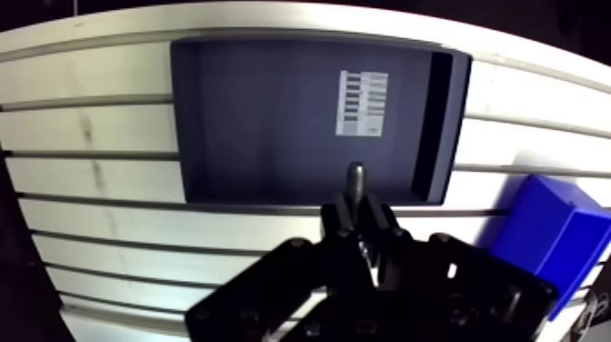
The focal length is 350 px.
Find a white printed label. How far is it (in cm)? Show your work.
Location: (362, 103)
Edge pixels: (338, 102), (385, 105)
Size in the image = sqrt((385 - 338)**2 + (105 - 102)**2) = 47 px
Physical size ~ 3.6 cm
Distance = focal length * physical size / size in the image = 350 * 3.6 / 47 = 26.8 cm
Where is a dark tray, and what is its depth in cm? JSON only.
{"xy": [255, 118], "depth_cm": 25.9}
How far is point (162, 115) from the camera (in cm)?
26.4
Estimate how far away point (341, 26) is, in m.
0.234
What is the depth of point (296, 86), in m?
0.248
